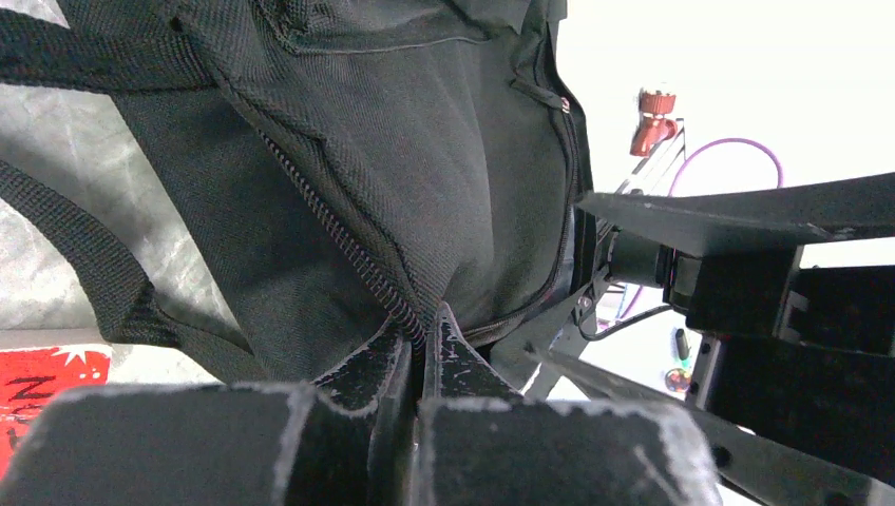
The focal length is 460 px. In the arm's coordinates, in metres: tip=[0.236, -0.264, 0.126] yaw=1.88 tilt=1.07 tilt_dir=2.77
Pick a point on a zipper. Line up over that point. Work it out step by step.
Zipper: pixel (383, 290)
Where the gripper would land: (309, 280)
Offset right in the image ≈ -0.014 m (measured in the arm's xy plane; from this camera angle, the point appears right of the landing spot)
Offset up in the image ≈ 0.008 m (measured in the arm's xy plane; from this camera angle, the point appears below the landing spot)
Image right, in the arm's axes = (cos(yaw), sin(yaw)) = (cos(1.88), sin(1.88)) = (-0.304, 0.953)
Image up, in the arm's axes = (-sin(yaw), cos(yaw)) = (-0.953, -0.304)
Move = offset right × image right + offset up × image up = -0.014 × (-0.304, 0.953) + 0.008 × (-0.953, -0.304) = (-0.003, -0.016) m
Goal = tip + move = (0.236, -0.264) + (-0.003, -0.016) = (0.233, -0.280) m
Distance to move = √((-0.003)² + (-0.016)²) = 0.016 m
Lined up before moving (within 0.02 m)? 0.016 < 0.02, so yes
